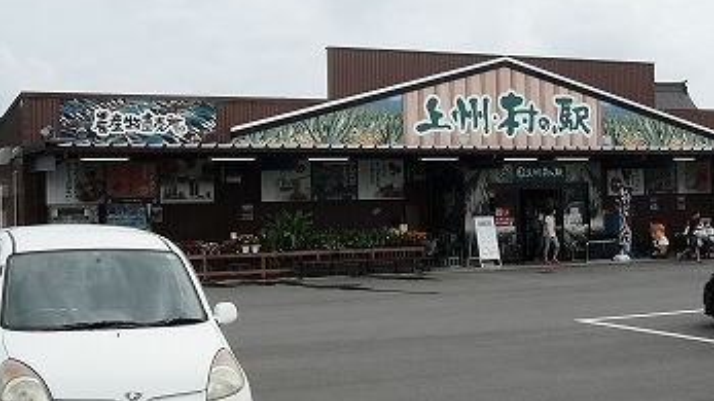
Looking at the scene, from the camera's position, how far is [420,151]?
26802 millimetres

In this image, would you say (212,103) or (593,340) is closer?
(593,340)

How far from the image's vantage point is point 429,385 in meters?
10.5

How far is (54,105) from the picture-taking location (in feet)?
87.5

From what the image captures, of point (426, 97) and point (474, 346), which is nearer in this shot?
point (474, 346)

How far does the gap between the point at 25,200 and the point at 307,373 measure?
17210 millimetres

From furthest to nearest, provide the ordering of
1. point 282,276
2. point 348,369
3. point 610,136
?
point 610,136 → point 282,276 → point 348,369

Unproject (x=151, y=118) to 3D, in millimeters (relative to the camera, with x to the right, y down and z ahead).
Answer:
(-5376, -2164, 27094)

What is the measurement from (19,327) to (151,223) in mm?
20032

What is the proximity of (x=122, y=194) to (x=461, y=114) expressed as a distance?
9.77m

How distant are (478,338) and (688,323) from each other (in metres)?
3.46

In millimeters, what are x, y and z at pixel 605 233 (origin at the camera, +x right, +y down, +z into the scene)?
(7817, 1037, 31552)

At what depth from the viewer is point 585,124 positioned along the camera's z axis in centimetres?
3071

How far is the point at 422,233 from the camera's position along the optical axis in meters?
28.2

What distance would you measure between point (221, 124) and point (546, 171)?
32.5 feet

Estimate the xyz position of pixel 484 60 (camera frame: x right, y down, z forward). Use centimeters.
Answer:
(382, -418, 3019)

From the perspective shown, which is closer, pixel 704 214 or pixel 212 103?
pixel 212 103

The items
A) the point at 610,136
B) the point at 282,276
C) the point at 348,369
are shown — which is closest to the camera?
the point at 348,369

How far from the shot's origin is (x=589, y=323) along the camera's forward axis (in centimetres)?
1532

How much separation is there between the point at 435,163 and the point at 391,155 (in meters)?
2.96

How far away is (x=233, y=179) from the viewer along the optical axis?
27752 millimetres

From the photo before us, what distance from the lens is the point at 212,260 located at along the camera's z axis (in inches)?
996

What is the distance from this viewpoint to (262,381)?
1093 centimetres
